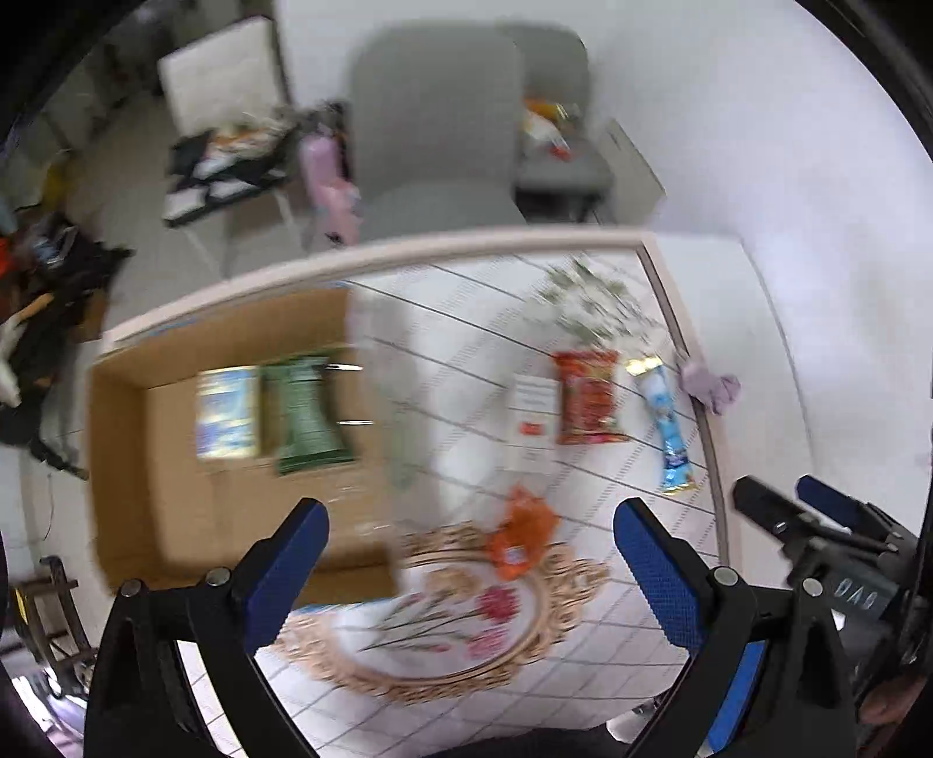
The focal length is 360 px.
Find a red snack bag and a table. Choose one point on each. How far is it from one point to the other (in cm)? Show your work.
Red snack bag: at (586, 397), depth ≈ 37.2 cm
Table: at (688, 327), depth ≈ 44.5 cm
Offset in the image plane ≈ 21.9 cm
Depth offset = 44.5 - 37.2 = 7.3 cm
Total distance = √(offset in the image plane² + depth offset²) = √(21.9² + 7.3²) = 23.1 cm
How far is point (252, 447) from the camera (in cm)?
29.5
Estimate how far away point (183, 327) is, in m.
0.25
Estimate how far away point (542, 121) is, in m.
0.81
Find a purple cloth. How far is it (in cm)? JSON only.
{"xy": [712, 391], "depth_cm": 38.8}
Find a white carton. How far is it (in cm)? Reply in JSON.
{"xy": [531, 409], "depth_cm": 38.1}
